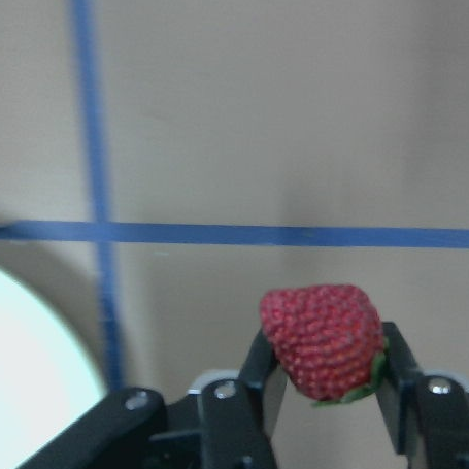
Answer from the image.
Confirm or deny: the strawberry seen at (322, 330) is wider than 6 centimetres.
Nope.
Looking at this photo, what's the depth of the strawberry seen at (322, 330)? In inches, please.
5.1
